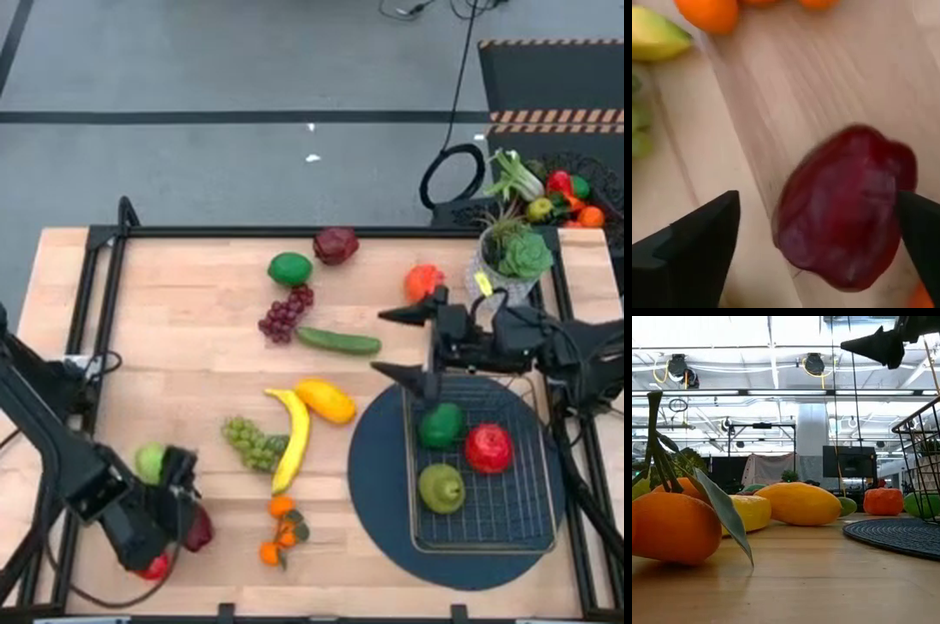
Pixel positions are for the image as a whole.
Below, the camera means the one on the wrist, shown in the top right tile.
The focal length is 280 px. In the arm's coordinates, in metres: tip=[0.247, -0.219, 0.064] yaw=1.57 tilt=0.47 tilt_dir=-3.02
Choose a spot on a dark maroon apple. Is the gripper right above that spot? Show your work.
Dark maroon apple: at (844, 206)
Spot straight below the gripper: (814, 201)
Error right in the picture ≈ 0.014 m
Error up in the picture ≈ -0.002 m
Picture right, in the arm's axes = (cos(yaw), sin(yaw)) = (cos(1.57), sin(1.57)) = (0.001, 1.000)
Picture up, in the arm's axes = (-sin(yaw), cos(yaw)) = (-1.000, 0.001)
Move = error right * picture right + error up * picture up = 0.014 * (0.001, 1.000) + (-0.002) * (-1.000, 0.001) = (0.002, 0.014) m
Goal = tip + move = (0.247, -0.219) + (0.002, 0.014) = (0.249, -0.205) m
Length of the move = sqrt(0.002^2 + 0.014^2) = 0.014 m
Lined up (within 0.02 m)? 0.014 < 0.02, so yes
